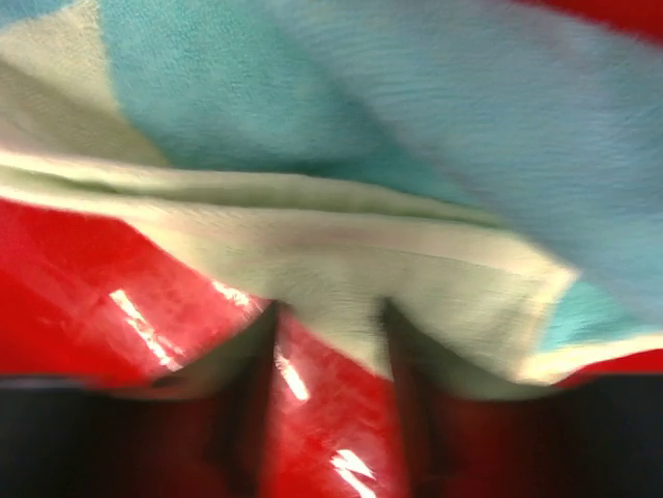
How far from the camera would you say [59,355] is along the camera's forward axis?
0.177 metres

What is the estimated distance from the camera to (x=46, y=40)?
0.349 feet

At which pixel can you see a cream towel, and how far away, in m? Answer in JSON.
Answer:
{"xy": [342, 258], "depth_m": 0.132}

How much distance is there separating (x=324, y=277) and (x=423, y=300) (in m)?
0.034

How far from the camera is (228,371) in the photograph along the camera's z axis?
84 mm

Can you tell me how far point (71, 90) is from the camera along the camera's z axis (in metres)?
0.113

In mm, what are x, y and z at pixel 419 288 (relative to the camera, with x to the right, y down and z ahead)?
(27, 12, 134)

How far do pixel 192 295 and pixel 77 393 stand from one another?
12.9cm

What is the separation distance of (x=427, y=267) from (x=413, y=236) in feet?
0.043

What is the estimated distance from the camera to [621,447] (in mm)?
30

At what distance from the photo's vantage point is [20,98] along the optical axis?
111 mm

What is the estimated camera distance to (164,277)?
15.5cm

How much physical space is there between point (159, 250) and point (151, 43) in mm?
73

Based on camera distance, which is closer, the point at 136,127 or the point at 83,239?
the point at 136,127

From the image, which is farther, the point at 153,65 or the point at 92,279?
the point at 92,279

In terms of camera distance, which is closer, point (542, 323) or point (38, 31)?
point (38, 31)

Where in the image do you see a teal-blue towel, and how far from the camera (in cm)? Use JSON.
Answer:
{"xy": [258, 104], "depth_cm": 10.8}

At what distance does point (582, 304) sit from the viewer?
13.2cm

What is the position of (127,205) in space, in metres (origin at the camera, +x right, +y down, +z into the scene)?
(-0.063, -0.014, 0.122)
